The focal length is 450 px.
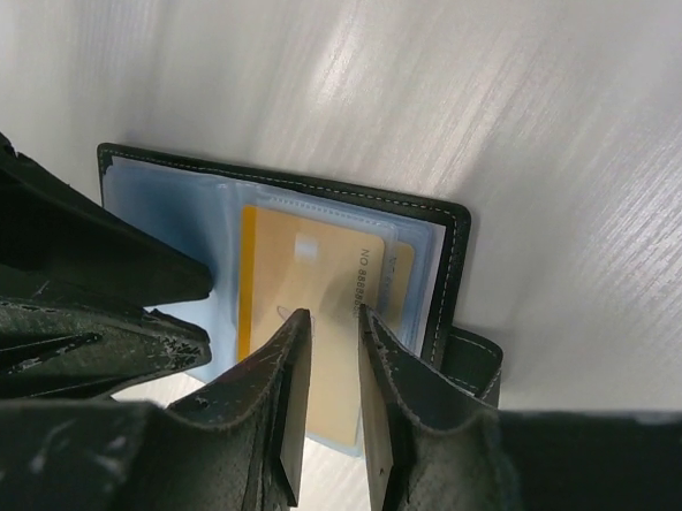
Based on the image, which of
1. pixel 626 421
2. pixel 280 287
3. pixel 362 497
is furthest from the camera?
pixel 362 497

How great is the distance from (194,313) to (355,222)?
0.09m

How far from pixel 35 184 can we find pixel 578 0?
0.17 meters

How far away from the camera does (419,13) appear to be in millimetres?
125

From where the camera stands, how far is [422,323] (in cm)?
14.8

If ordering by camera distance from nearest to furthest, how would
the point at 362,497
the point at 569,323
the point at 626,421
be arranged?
the point at 626,421
the point at 569,323
the point at 362,497

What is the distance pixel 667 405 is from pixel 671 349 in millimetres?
17

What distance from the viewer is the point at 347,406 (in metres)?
0.17

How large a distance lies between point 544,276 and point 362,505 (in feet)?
0.42

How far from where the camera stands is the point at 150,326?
0.14m

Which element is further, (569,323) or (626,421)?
(569,323)

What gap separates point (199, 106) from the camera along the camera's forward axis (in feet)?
0.55

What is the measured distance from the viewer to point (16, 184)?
14.4 centimetres

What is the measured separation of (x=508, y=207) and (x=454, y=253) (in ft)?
0.07

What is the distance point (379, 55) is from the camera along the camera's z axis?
13.3cm

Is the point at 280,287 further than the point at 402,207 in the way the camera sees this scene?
Yes

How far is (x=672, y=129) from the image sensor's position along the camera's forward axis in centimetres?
10.6

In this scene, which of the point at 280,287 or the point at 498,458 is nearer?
the point at 498,458

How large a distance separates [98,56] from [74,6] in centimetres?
2.2

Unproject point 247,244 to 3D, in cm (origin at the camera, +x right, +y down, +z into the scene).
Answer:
(-3.5, -0.4, 17.0)

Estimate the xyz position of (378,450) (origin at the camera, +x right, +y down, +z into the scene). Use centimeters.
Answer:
(0.7, 3.8, 8.8)

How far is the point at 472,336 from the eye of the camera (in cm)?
14.4

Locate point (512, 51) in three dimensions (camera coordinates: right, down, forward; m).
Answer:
(0.045, -0.054, 0.117)
